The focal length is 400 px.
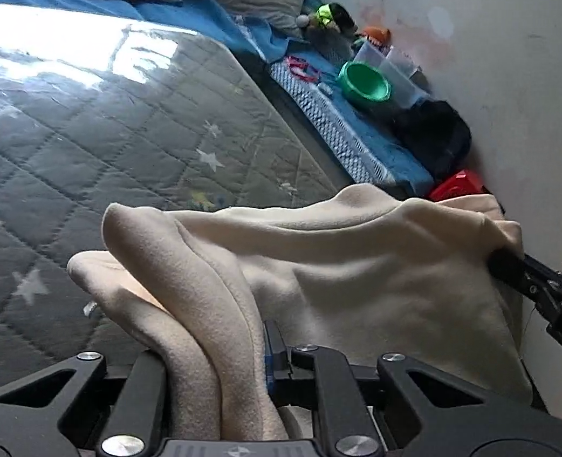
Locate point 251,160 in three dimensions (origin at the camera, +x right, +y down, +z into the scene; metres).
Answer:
(-0.031, -0.071, 0.415)

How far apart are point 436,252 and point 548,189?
180.5cm

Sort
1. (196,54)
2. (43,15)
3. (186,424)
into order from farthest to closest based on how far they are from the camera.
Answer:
(196,54)
(43,15)
(186,424)

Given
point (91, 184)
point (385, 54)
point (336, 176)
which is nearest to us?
point (91, 184)

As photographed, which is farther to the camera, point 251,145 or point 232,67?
point 232,67

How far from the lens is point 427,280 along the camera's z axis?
0.22 meters

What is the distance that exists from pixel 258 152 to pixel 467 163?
5.651 ft

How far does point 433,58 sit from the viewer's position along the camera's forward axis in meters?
1.88

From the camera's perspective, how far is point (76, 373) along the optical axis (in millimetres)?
77

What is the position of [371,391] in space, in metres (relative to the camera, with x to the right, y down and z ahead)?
(0.023, 0.040, 0.092)

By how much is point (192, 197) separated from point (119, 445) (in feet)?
0.93

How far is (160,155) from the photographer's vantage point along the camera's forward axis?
33.9 centimetres

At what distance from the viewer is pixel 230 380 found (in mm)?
99

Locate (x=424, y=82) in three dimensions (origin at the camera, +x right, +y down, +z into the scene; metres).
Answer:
(0.761, -0.752, 1.894)

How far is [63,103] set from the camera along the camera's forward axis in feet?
1.01

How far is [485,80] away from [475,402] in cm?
205.9

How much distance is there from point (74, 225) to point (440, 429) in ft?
0.82

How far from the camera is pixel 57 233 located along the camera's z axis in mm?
232

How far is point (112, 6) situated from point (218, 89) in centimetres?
109.2

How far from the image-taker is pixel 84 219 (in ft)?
0.83

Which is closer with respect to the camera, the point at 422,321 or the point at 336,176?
the point at 422,321

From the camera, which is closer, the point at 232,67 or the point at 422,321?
the point at 422,321

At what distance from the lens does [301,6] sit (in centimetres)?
207.2
